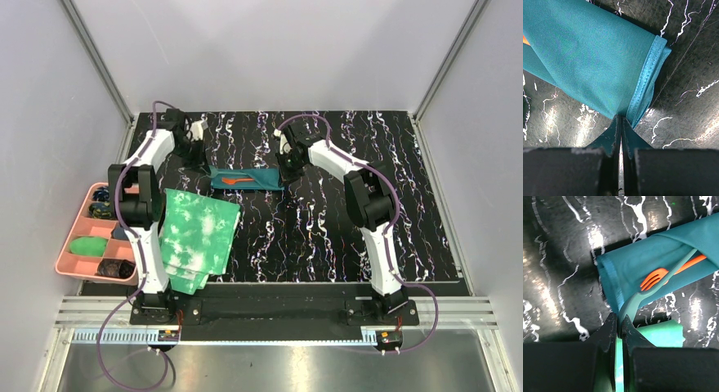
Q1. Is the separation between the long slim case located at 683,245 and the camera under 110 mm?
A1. No.

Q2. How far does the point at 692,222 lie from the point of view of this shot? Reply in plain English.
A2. Somewhere near 193 mm.

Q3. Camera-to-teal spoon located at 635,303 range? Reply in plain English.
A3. It's about 156 mm away.

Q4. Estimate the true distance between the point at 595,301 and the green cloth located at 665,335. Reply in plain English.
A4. About 125 mm, straight-line.

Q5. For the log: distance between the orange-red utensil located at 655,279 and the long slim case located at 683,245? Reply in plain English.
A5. roughly 55 mm

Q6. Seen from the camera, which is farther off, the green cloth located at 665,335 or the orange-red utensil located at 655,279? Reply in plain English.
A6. the green cloth

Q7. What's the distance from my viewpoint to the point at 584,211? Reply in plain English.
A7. About 155 mm from the camera.

